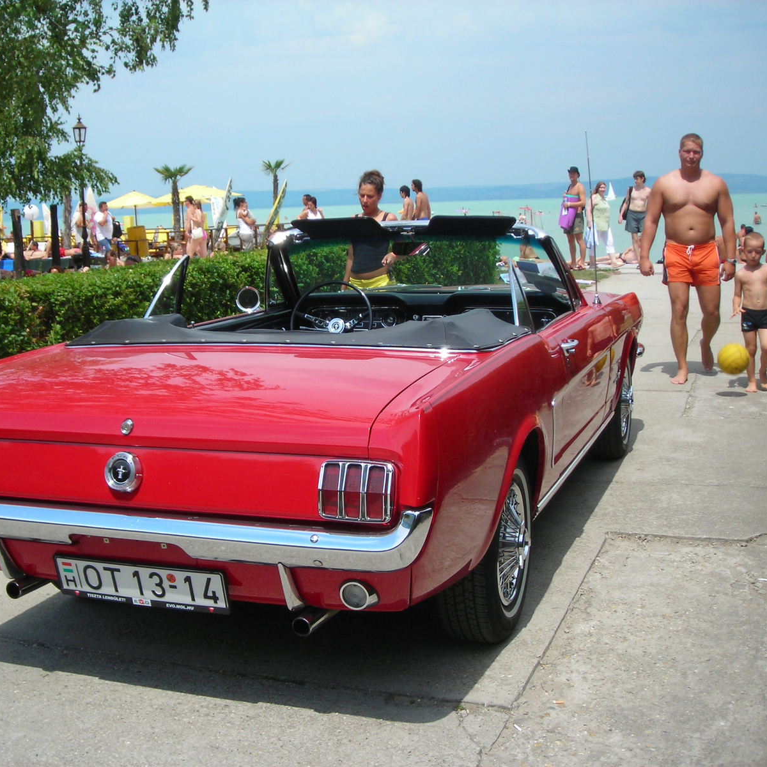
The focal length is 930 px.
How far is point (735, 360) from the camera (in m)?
7.035
